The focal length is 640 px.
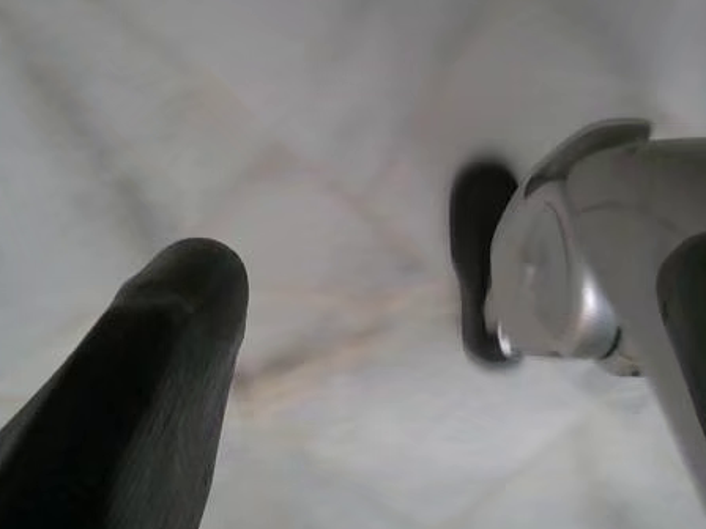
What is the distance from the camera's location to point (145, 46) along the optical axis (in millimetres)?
588

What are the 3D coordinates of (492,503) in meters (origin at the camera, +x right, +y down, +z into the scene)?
(0.133, 0.228, 0.612)

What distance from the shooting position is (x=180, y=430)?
7.5cm

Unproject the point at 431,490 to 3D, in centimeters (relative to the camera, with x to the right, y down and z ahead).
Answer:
(7.5, 21.6, 61.7)

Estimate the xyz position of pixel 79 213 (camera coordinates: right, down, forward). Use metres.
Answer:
(-0.256, -0.049, 0.622)

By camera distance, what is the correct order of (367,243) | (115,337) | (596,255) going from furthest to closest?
(367,243) > (596,255) > (115,337)

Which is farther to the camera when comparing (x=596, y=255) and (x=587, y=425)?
(x=587, y=425)

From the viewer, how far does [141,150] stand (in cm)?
60.4

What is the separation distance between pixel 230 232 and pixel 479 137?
243 mm

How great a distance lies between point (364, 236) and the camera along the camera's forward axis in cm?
58.2

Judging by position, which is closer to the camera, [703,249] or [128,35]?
[703,249]

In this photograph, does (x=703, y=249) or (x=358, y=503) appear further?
(x=358, y=503)

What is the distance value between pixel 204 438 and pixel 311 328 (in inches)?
20.47

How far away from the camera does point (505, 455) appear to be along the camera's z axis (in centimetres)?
60.2

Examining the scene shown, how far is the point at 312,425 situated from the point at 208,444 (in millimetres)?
547

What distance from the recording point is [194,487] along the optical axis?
0.082 meters

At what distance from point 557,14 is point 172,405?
21.48 inches

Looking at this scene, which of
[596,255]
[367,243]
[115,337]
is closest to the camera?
[115,337]

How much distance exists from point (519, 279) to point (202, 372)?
0.264 meters

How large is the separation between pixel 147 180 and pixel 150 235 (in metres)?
0.051

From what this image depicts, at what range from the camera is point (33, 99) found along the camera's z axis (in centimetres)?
61.0

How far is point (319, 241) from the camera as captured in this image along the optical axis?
589mm

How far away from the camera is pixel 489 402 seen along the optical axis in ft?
1.949
